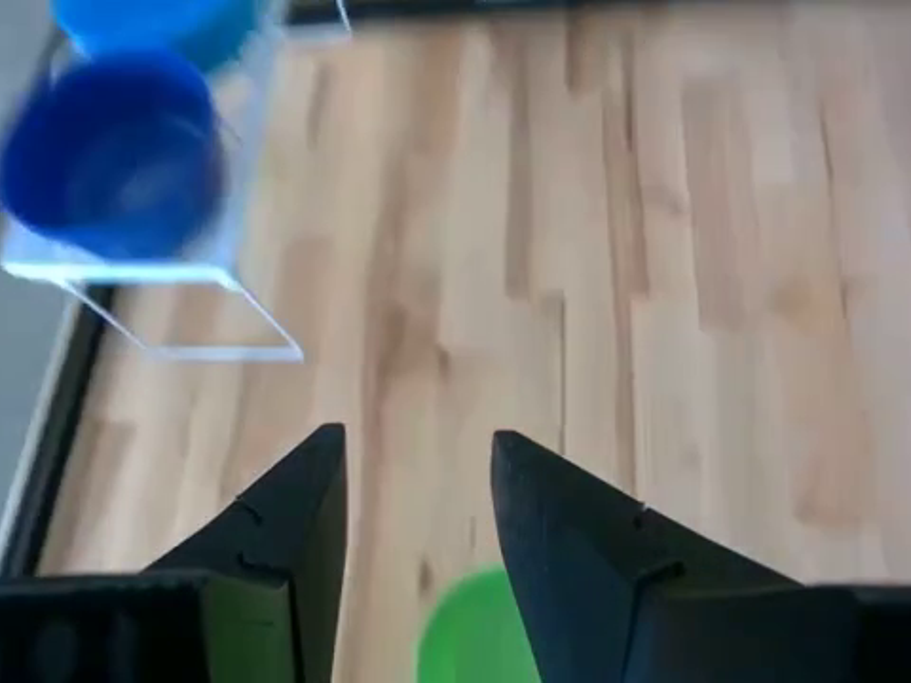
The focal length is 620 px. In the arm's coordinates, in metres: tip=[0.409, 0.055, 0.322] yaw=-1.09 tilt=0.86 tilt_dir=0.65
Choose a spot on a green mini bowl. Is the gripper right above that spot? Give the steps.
Green mini bowl: pixel (475, 642)
Spot straight below the gripper: (483, 606)
Error right in the picture ≈ -0.007 m
Error up in the picture ≈ -0.018 m
Picture right, in the arm's axes = (cos(yaw), sin(yaw)) = (cos(-1.09), sin(-1.09)) = (0.462, -0.887)
Picture up, in the arm's axes = (-sin(yaw), cos(yaw)) = (0.887, 0.462)
Move = error right × picture right + error up × picture up = -0.007 × (0.462, -0.887) + (-0.018) × (0.887, 0.462) = (-0.019, -0.002) m
New position = tip + move = (0.409, 0.055) + (-0.019, -0.002) = (0.390, 0.053) m
Distance to move = √((-0.019)² + (-0.002)²) = 0.019 m
Lined up (within 0.02 m)? 0.019 < 0.02, so yes
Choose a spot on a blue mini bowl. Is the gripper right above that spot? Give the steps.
Blue mini bowl: pixel (109, 164)
Spot straight below the gripper: (483, 606)
Error right in the picture ≈ -0.187 m
Error up in the picture ≈ 0.223 m
Picture right, in the arm's axes = (cos(yaw), sin(yaw)) = (cos(-1.09), sin(-1.09)) = (0.462, -0.887)
Picture up, in the arm's axes = (-sin(yaw), cos(yaw)) = (0.887, 0.462)
Move = error right × picture right + error up × picture up = -0.187 × (0.462, -0.887) + 0.223 × (0.887, 0.462) = (0.111, 0.269) m
New position = tip + move = (0.409, 0.055) + (0.111, 0.269) = (0.520, 0.324) m
Distance to move = √(0.111² + 0.269²) = 0.291 m
Lined up (within 0.02 m)? 0.291 ≥ 0.02, so no
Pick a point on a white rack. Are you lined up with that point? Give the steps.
White rack: pixel (42, 258)
Spot straight below the gripper: (483, 606)
Error right in the picture ≈ -0.221 m
Error up in the picture ≈ 0.167 m
Picture right, in the arm's axes = (cos(yaw), sin(yaw)) = (cos(-1.09), sin(-1.09)) = (0.462, -0.887)
Picture up, in the arm's axes = (-sin(yaw), cos(yaw)) = (0.887, 0.462)
Move = error right × picture right + error up × picture up = -0.221 × (0.462, -0.887) + 0.167 × (0.887, 0.462) = (0.046, 0.273) m
New position = tip + move = (0.409, 0.055) + (0.046, 0.273) = (0.455, 0.328) m
Distance to move = √(0.046² + 0.273²) = 0.277 m
Lined up (within 0.02 m)? 0.277 ≥ 0.02, so no
